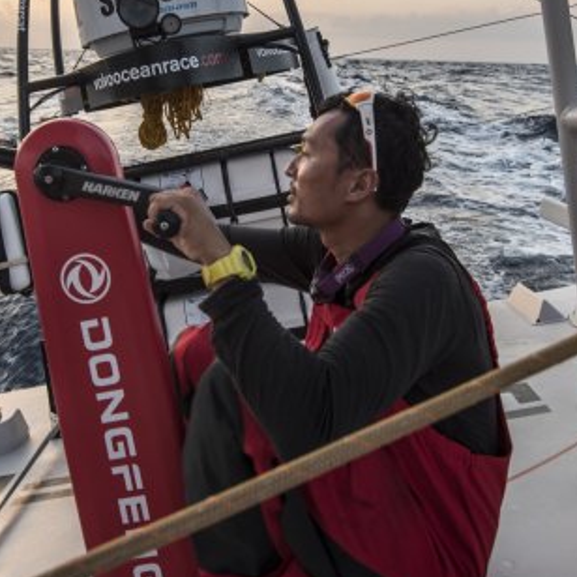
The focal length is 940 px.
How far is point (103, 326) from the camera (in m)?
1.663
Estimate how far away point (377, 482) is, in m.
1.538
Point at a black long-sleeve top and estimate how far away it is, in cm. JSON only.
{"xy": [362, 349], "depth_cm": 142.6}
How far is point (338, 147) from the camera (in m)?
1.675
